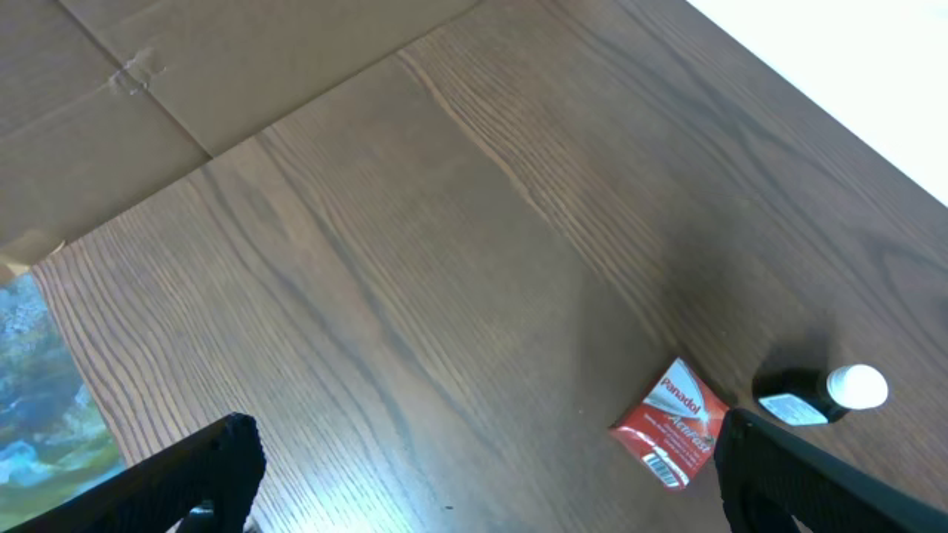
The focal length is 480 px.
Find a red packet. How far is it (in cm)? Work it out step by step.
Position in the image: (670, 430)
Edge pixels: (643, 462), (710, 393)
Apparent size = sqrt((710 - 643)**2 + (462 - 393)**2) = 96 px
Real size ~ 8.2 cm
Distance from the camera = focal length * real size / apparent size = 480 * 8.2 / 96 = 41.0 cm
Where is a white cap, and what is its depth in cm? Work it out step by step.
Position in the image: (856, 385)
Edge pixels: (857, 364), (857, 409)
Apparent size = 409 - 364 = 45 px
Real size ~ 3.1 cm
Distance from the camera = focal length * real size / apparent size = 480 * 3.1 / 45 = 33.1 cm
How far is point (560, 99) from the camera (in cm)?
56.1
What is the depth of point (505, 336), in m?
0.462
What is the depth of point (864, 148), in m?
0.538
